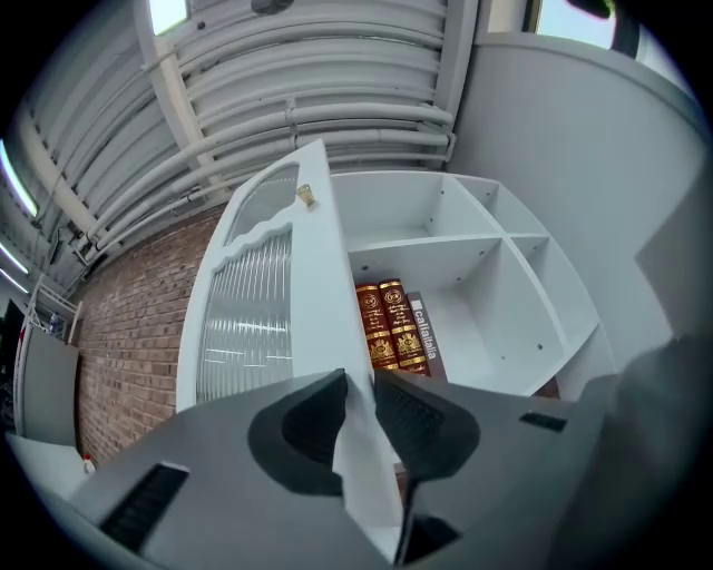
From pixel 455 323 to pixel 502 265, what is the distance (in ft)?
0.72

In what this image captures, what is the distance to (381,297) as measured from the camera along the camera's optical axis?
1.084 ft

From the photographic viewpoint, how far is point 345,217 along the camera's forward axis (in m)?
0.58

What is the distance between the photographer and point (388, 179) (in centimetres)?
48.2

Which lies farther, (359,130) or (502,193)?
(359,130)

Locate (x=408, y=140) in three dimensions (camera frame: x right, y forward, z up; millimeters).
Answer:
(311, 824, 897)

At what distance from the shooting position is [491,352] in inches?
15.98

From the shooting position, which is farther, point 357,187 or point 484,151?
point 484,151

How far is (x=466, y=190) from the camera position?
17.11 inches

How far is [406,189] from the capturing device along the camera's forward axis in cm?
52.1

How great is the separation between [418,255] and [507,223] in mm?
543

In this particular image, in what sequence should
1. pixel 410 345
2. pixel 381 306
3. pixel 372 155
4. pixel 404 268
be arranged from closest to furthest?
pixel 410 345
pixel 381 306
pixel 404 268
pixel 372 155

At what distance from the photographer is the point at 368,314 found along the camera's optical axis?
0.31m

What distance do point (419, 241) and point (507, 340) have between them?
0.36 metres

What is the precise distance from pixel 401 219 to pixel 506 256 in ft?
1.32

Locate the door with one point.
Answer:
[262,312]

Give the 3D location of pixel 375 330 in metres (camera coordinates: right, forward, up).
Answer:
(0.033, 0.294, -0.079)

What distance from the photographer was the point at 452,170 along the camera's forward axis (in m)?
1.10
